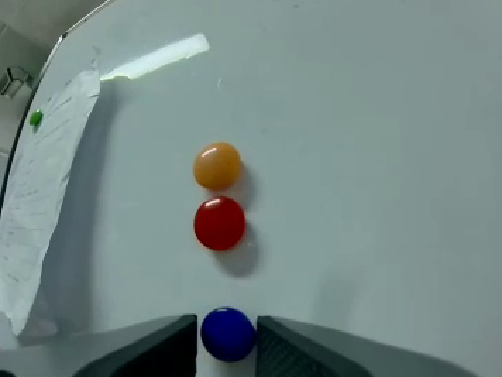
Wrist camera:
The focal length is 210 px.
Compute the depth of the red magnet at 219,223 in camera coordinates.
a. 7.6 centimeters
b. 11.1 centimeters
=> b. 11.1 centimeters
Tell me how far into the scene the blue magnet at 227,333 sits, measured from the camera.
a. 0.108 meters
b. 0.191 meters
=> a. 0.108 meters
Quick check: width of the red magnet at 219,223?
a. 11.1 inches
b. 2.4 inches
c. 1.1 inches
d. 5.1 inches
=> c. 1.1 inches
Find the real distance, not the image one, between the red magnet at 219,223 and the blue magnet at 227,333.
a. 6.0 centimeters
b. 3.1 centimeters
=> a. 6.0 centimeters
